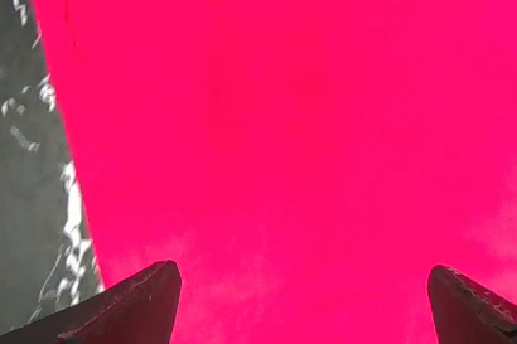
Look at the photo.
[request] Say whether the magenta cloth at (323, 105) is less than 7 cm from the pincer tips.
[reply] No
